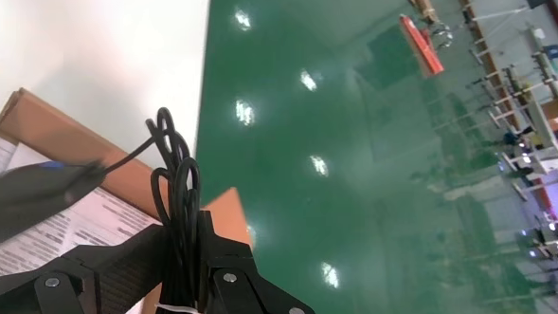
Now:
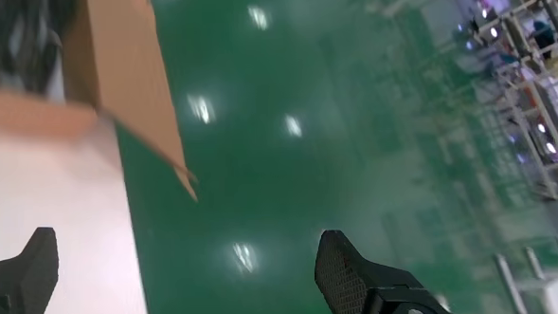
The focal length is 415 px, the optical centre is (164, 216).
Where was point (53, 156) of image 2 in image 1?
out of view
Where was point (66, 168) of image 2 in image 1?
out of view
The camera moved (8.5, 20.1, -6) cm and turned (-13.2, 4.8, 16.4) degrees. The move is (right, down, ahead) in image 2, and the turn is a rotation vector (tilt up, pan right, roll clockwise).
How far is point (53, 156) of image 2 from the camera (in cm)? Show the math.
Match in image 1: out of view, so can't triangulate
Estimated depth ≈ 35.0 cm
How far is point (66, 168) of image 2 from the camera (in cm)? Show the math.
Match in image 1: out of view, so can't triangulate
Estimated depth ≈ 35.4 cm
